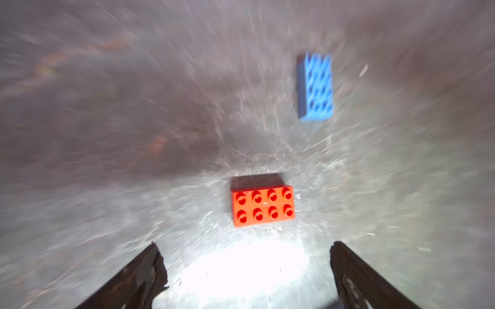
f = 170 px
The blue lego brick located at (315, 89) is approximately 39 mm in width.
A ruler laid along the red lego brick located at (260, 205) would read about 65 mm.
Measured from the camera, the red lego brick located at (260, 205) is 175 mm away.
